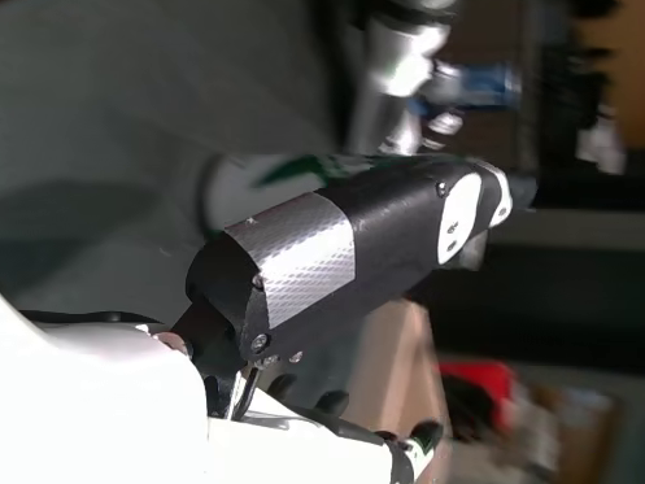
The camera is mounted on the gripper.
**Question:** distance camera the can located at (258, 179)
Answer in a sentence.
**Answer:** The estimated depth of the can located at (258, 179) from the camera is 0.25 metres.

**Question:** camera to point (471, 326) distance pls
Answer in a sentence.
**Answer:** The distance between the lens and point (471, 326) is 3.34 metres.

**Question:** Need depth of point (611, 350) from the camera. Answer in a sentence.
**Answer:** Point (611, 350) is at a depth of 2.99 metres.

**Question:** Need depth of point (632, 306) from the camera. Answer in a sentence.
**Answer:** The scene depth at point (632, 306) is 2.83 metres.

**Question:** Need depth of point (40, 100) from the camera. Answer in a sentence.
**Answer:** Point (40, 100) sits 0.17 metres from the camera.

